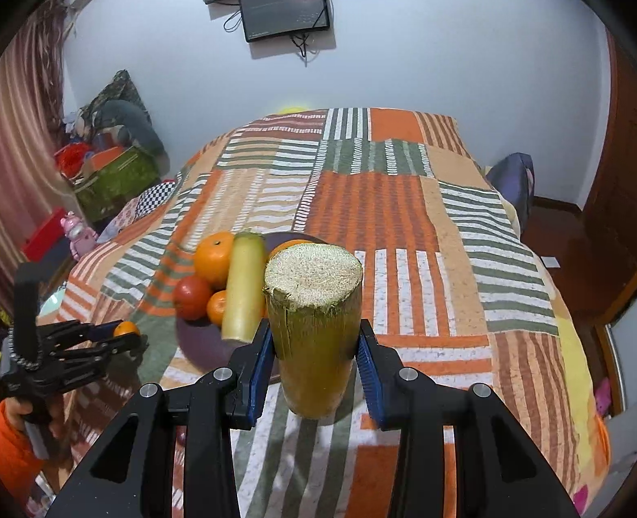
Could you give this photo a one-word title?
Gripping
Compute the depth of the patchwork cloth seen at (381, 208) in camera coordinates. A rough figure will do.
0.35 m.
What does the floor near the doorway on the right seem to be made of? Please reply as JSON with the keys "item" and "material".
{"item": "floor", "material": "wood or wood-look laminate"}
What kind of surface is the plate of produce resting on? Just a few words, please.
A striped patchwork cloth
